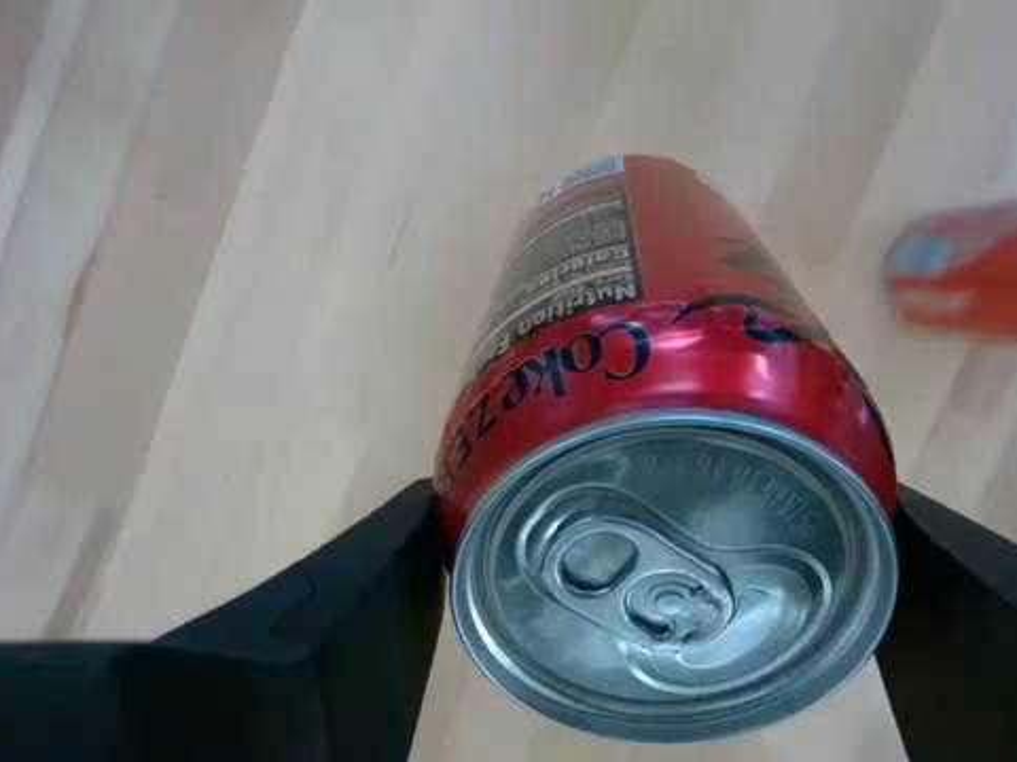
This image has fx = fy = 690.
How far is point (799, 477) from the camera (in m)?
0.079
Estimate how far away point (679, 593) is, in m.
0.086
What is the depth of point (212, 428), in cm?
32.5
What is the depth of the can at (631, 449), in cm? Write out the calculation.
Physical size ≈ 5.7 cm
Endpoints: (439, 449), (888, 449)
Apparent size = 888 - 439 = 449 px
Depth = focal length × physical size / apparent size = 690 × 5.7 / 449 = 8.8 cm
